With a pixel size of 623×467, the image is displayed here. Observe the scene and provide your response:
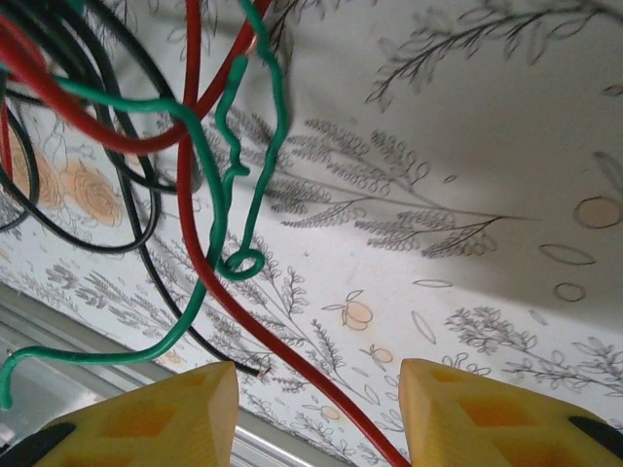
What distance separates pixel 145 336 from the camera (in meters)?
0.211

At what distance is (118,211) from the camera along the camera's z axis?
15.8 cm

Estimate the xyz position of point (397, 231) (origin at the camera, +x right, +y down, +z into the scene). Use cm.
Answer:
(2.3, -0.1, 10.5)

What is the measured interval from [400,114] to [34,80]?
71 mm

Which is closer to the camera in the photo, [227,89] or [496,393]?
[496,393]

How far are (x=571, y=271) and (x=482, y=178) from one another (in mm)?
32

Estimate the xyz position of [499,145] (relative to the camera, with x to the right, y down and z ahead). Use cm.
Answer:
(4.1, -1.9, 8.2)

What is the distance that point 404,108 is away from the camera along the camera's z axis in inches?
3.42

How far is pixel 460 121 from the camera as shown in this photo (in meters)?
0.083

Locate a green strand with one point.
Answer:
[216,224]

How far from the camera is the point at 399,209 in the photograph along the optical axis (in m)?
0.101

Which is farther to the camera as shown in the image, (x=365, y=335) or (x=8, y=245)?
(x=8, y=245)

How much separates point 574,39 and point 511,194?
0.106 ft

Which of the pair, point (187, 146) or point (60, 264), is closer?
point (187, 146)

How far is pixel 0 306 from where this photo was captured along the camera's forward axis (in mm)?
285

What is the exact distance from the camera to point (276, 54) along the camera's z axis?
9.3cm

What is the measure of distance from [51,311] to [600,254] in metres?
0.311

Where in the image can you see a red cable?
(283, 351)

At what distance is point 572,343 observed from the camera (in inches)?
3.94
